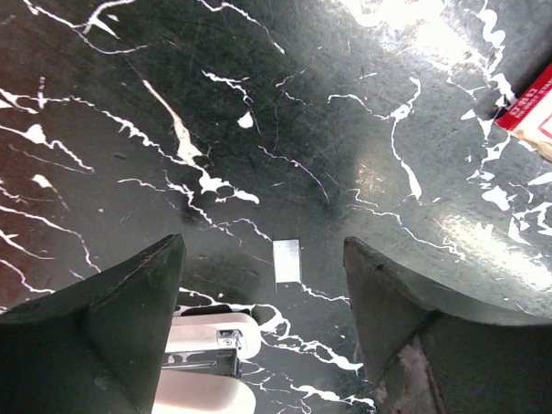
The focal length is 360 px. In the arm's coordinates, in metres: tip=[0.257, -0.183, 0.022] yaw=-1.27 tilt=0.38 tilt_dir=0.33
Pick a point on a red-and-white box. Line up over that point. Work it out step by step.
Red-and-white box: pixel (530, 119)
Where the gripper would land: (262, 229)
Gap right in the picture: about 0.092 m
Gap up in the picture: about 0.055 m
Picture right, in the arm's axes = (cos(yaw), sin(yaw)) = (cos(-1.27), sin(-1.27)) = (0.296, -0.955)
Picture up, in the arm's axes = (-sin(yaw), cos(yaw)) = (0.955, 0.296)
Move = gap right * picture right + gap up * picture up = 0.092 * (0.296, -0.955) + 0.055 * (0.955, 0.296) = (0.080, -0.072) m
Goal = tip + move = (0.257, -0.183) + (0.080, -0.072) = (0.337, -0.255) m
Distance to move = sqrt(0.080^2 + (-0.072)^2) = 0.108 m
Lined up before moving (within 0.02 m)? 0.108 >= 0.02, so no
